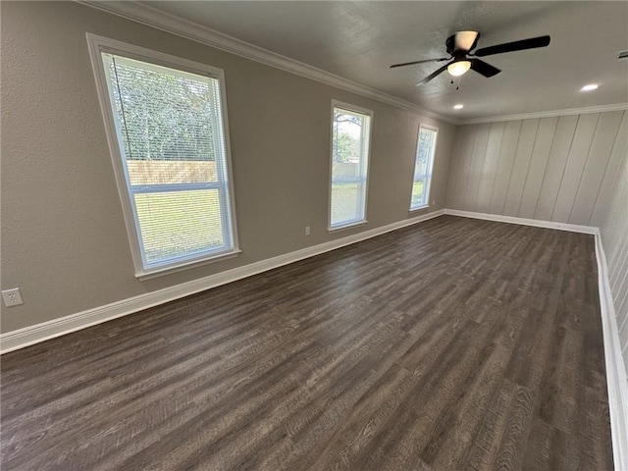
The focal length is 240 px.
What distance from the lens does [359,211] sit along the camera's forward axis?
14.5 feet

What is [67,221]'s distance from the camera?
6.11 feet

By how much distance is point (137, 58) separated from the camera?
1.94m

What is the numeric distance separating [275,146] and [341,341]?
2.25m

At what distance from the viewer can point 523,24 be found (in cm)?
202

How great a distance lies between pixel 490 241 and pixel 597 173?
283cm

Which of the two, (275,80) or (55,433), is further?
(275,80)

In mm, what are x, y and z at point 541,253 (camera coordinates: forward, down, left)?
(3887, 290, -3633)

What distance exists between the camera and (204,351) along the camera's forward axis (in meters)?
1.82

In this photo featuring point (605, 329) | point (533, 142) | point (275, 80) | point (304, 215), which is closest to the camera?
point (605, 329)

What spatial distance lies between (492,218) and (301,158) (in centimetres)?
561

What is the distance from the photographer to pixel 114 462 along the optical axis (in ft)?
3.73

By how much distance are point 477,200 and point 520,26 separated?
5118mm

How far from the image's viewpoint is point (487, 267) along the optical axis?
132 inches

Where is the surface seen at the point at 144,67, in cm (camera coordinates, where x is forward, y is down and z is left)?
(200, -138, 139)

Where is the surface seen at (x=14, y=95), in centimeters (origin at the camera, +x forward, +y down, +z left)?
(157, -90, 193)

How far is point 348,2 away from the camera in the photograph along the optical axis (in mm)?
1771

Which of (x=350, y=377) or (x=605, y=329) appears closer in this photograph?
(x=350, y=377)

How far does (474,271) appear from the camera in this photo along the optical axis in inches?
127

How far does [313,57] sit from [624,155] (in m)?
6.11

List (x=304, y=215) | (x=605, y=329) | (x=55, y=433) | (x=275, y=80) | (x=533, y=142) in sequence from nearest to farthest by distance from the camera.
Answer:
(x=55, y=433), (x=605, y=329), (x=275, y=80), (x=304, y=215), (x=533, y=142)

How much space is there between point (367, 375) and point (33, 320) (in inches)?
98.8

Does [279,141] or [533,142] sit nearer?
[279,141]
